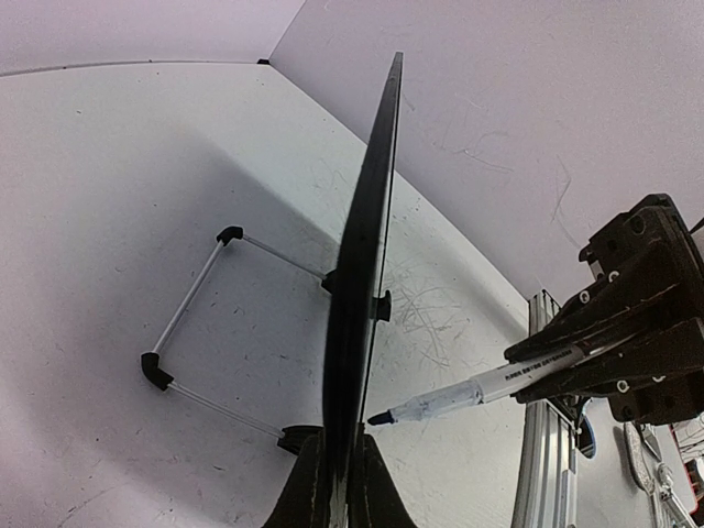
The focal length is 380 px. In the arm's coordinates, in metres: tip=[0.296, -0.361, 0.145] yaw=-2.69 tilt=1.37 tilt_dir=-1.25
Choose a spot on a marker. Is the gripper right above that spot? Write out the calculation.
Marker: pixel (490, 385)
Spot straight below the gripper: (207, 512)
Offset right in the picture ≈ 0.037 m
Offset up in the picture ≈ 0.017 m
Picture right, in the arm's axes = (cos(yaw), sin(yaw)) = (cos(-2.69), sin(-2.69)) = (-0.900, -0.436)
Picture up, in the arm's axes = (-sin(yaw), cos(yaw)) = (0.436, -0.900)
Move = offset right × picture right + offset up × picture up = 0.037 × (-0.900, -0.436) + 0.017 × (0.436, -0.900) = (-0.026, -0.031) m
Goal = tip + move = (0.296, -0.361) + (-0.026, -0.031) = (0.270, -0.392) m
Length of the move = √((-0.026)² + (-0.031)²) = 0.040 m
Lined up (within 0.02 m)? 0.040 ≥ 0.02, so no
